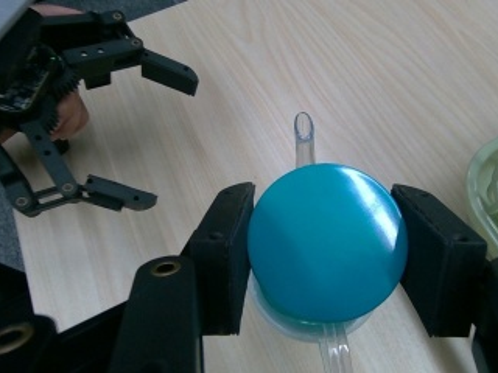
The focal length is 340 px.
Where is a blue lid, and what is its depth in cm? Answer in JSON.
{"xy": [326, 235], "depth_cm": 7.8}
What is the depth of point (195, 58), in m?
0.319
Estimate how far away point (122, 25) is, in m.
0.226
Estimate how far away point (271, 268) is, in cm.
7.7
